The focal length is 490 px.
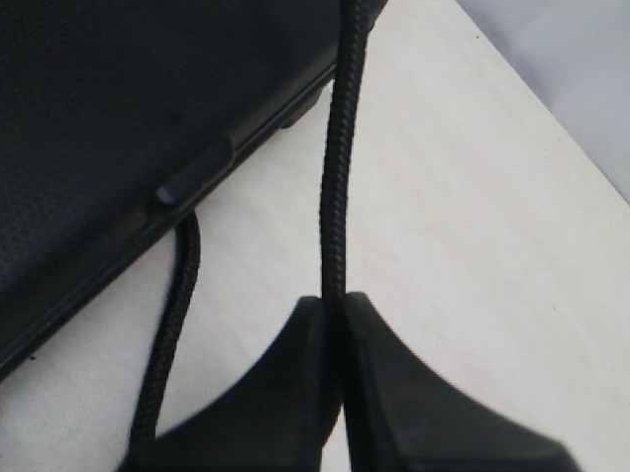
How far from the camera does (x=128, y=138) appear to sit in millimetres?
118

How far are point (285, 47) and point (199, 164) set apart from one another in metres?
0.060

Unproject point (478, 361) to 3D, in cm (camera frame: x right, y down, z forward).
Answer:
(7.6, 5.8, 23.0)

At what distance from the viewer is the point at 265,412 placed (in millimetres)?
67

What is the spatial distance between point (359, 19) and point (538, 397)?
8.06 inches

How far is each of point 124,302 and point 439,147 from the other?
202 millimetres

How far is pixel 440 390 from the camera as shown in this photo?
73 millimetres

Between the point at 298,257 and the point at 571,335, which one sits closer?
the point at 298,257

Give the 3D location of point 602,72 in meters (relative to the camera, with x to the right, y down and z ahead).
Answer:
(0.216, -0.123, 0.366)

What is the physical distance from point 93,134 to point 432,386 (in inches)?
3.63

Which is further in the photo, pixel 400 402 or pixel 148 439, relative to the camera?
pixel 148 439

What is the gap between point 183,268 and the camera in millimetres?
174

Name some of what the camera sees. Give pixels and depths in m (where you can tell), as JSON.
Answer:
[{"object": "black cord", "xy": [336, 178]}, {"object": "black case", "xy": [96, 98], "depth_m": 0.118}]

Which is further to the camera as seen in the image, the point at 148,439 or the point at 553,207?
the point at 553,207

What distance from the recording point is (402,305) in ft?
0.729

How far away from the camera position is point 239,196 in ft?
0.665

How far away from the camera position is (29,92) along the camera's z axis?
11.1cm

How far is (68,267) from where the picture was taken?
0.345 feet
